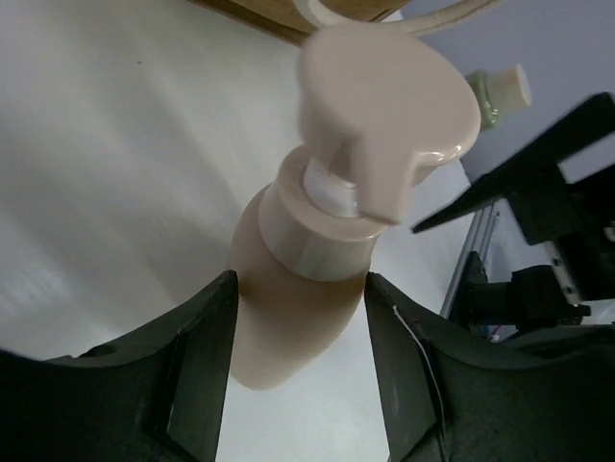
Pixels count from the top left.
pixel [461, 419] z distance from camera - 6.1 centimetres
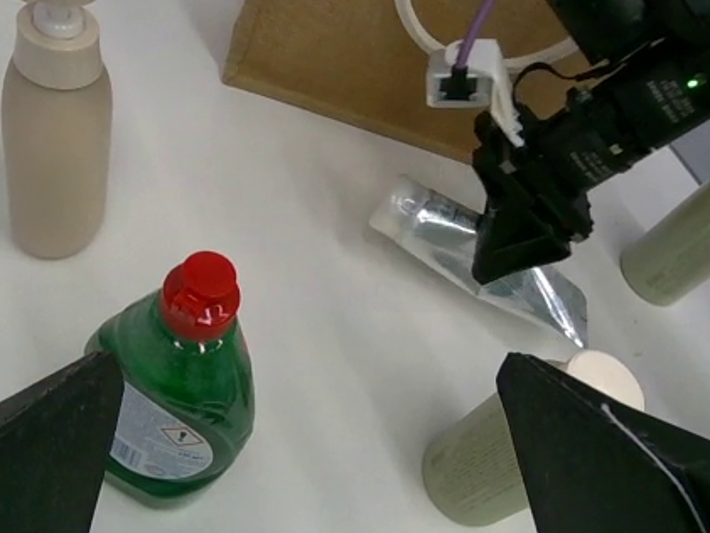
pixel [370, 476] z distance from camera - 43.7 centimetres
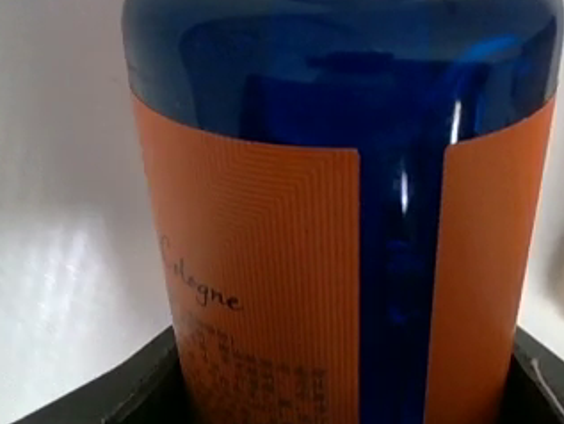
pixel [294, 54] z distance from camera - 7.2 centimetres
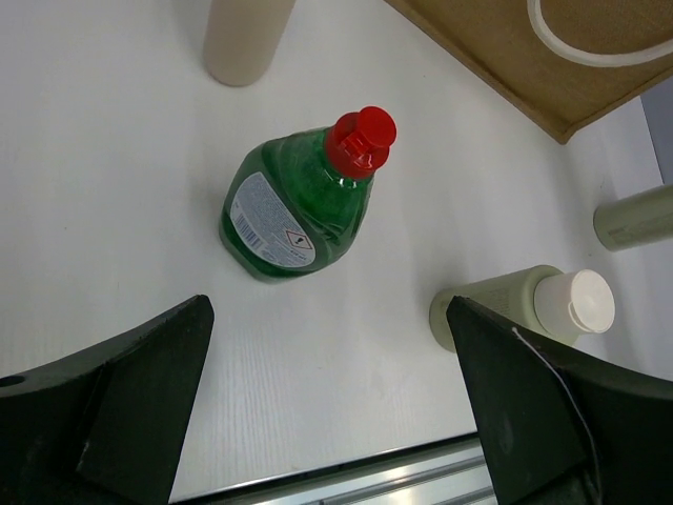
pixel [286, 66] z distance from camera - 41.2 centimetres
